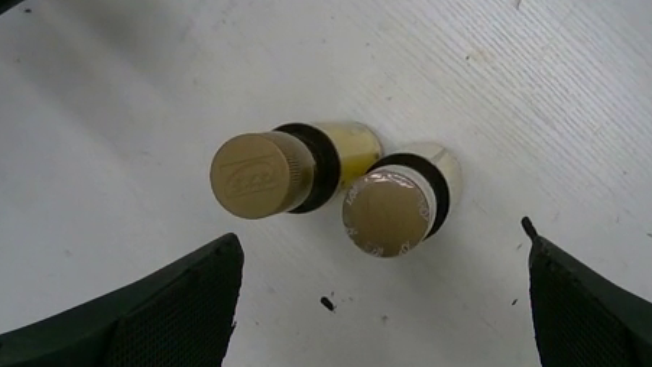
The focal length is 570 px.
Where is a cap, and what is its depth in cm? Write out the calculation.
Location: (260, 175)
Edges: (210, 176), (312, 176)
Apparent size = 312 - 210 = 102 px
Real size ≈ 3.4 cm
Distance = focal length * real size / apparent size = 570 * 3.4 / 102 = 19.0 cm
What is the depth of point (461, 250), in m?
0.330
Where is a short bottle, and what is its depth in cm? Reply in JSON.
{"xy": [294, 168], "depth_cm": 18.5}
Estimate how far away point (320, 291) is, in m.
0.341
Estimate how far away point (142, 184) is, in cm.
34.8
